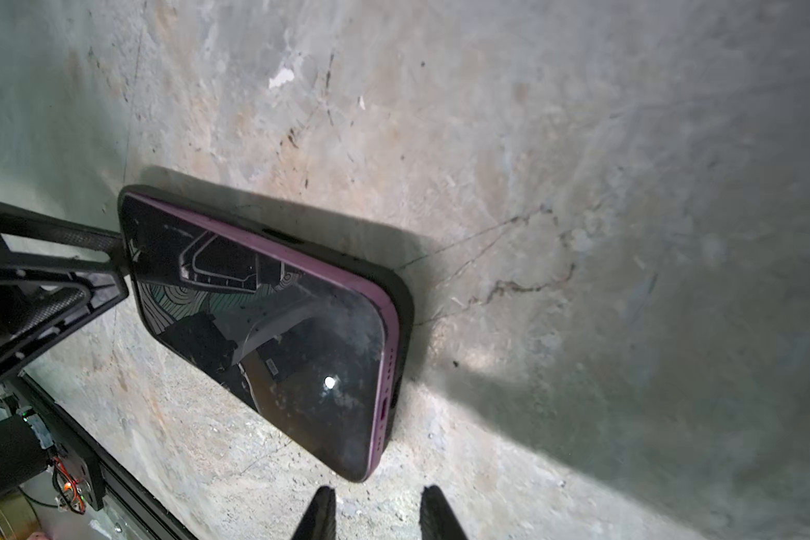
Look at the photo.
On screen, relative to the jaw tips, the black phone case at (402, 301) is higher.
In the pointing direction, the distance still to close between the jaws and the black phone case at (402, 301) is 1.3 in.
